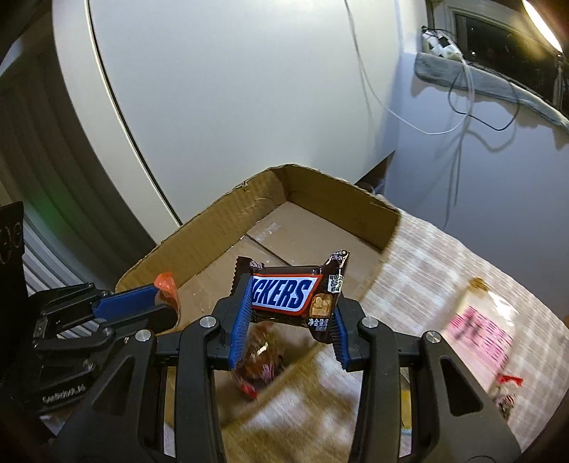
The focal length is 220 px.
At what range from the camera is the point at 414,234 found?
0.231 m

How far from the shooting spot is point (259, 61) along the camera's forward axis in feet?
0.706

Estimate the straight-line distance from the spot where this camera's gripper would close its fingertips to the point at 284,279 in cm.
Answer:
3.2

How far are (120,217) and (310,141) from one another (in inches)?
13.73

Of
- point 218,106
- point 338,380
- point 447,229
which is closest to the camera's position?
point 338,380

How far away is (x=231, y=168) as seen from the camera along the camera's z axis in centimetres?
27.4

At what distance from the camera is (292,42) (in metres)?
0.223

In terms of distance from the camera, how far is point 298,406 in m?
0.133

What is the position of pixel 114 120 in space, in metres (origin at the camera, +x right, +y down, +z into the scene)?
(-0.160, -0.098, 0.140)

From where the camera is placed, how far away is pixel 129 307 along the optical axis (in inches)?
4.70

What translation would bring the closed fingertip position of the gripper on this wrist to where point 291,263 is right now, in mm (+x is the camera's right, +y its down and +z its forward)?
(5, 3, 101)

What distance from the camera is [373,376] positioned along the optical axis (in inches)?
1.93

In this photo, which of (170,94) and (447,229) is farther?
(447,229)

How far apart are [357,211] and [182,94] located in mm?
225

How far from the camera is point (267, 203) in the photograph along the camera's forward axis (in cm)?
28.1

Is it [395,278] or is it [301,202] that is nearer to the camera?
[395,278]

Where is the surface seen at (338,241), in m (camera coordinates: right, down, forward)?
(0.060, 0.018, 0.242)

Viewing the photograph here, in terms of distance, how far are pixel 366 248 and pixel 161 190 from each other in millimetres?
240

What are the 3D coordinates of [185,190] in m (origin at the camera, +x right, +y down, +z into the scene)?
(-0.121, -0.042, 0.242)

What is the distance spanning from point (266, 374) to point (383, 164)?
0.696 m

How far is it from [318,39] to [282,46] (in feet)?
0.243

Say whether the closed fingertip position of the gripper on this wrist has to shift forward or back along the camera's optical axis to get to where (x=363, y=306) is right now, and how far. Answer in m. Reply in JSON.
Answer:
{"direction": "forward", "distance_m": 0.061}

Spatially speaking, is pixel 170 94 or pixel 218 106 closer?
pixel 170 94

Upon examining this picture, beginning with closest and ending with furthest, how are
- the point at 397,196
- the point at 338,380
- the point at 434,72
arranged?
the point at 338,380
the point at 434,72
the point at 397,196

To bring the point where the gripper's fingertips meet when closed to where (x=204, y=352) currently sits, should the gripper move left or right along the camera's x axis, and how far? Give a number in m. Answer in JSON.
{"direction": "left", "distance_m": 0.028}

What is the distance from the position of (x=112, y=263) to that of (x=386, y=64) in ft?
2.356

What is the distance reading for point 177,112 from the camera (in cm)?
18.9
